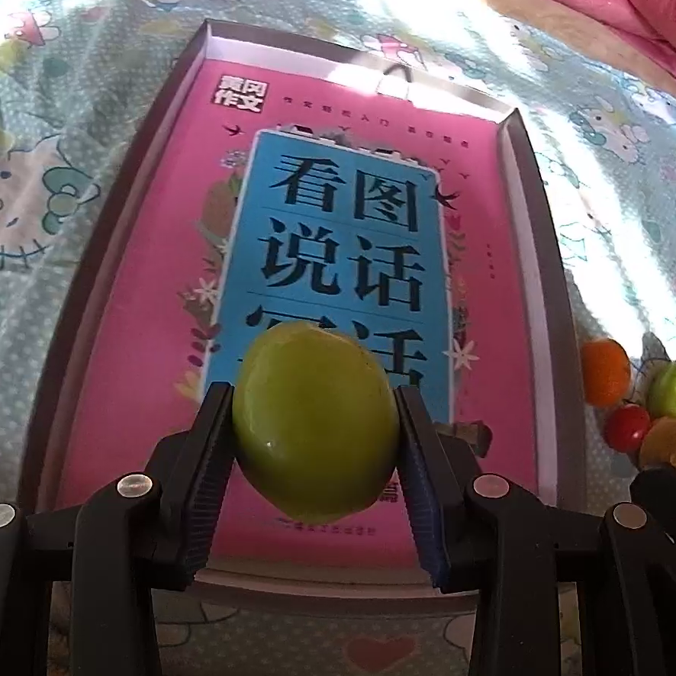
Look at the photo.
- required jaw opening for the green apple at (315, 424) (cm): 3.6
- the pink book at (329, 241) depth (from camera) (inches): 9.3
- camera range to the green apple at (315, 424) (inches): 3.8
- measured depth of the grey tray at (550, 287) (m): 0.233
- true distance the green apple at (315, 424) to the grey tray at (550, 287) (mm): 188
